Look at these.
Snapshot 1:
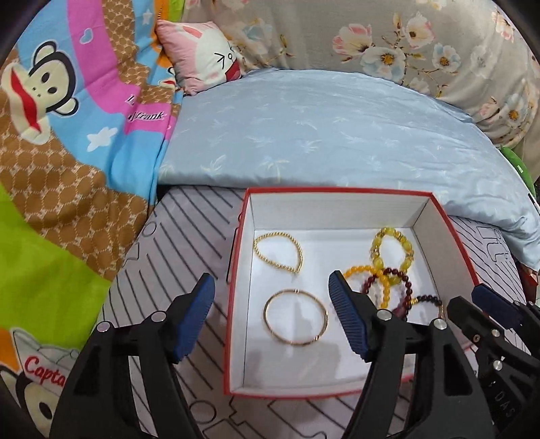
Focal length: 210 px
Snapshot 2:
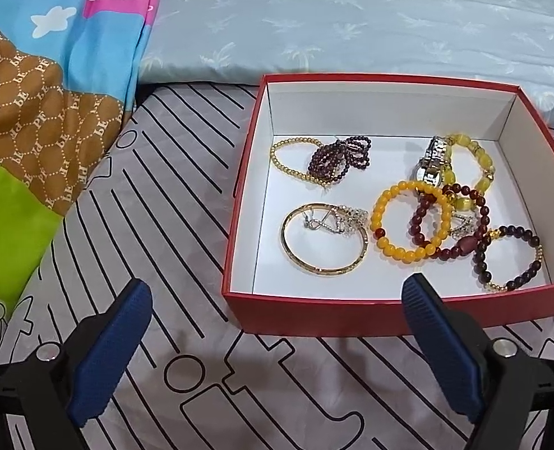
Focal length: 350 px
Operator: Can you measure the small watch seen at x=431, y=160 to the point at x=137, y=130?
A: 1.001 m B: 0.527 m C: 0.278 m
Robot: C
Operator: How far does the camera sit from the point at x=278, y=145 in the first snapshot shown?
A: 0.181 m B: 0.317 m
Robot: B
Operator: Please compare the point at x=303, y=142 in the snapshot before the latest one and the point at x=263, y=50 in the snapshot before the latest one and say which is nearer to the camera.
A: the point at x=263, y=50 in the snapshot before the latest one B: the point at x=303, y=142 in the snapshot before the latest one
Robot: B
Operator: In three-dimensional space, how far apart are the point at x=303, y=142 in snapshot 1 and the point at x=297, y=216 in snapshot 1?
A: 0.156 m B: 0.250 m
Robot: A
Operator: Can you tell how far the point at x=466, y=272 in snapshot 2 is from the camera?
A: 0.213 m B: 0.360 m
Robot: A
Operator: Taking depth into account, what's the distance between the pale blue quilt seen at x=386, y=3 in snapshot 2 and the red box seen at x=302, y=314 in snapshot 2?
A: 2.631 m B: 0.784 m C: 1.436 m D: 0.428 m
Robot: D
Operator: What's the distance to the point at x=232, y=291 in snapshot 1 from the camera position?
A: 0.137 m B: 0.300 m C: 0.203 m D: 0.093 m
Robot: A
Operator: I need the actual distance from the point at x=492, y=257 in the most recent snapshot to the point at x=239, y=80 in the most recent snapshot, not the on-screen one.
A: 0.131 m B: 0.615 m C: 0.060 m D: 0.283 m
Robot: D
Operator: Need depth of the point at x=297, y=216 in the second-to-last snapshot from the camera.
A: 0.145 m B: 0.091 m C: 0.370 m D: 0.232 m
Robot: D
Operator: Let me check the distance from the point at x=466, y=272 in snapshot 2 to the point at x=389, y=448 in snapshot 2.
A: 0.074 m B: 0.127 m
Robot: B
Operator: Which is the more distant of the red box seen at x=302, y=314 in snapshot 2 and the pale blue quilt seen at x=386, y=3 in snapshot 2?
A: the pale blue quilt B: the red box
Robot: A
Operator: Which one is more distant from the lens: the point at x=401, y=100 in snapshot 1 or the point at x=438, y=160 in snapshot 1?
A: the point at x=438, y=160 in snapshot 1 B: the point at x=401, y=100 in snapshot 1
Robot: B
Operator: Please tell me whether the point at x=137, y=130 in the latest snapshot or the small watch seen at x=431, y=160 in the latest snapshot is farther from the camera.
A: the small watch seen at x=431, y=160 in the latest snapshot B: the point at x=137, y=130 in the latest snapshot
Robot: B
